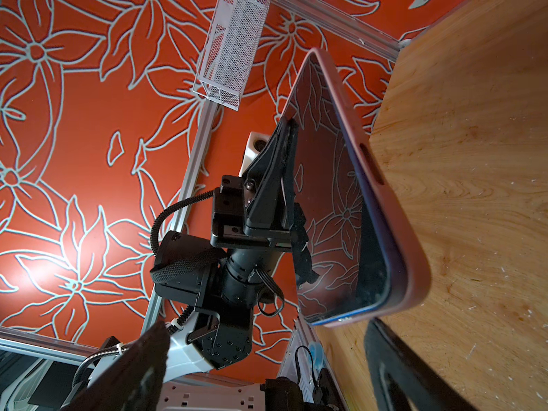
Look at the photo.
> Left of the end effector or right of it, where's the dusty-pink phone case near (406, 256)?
right
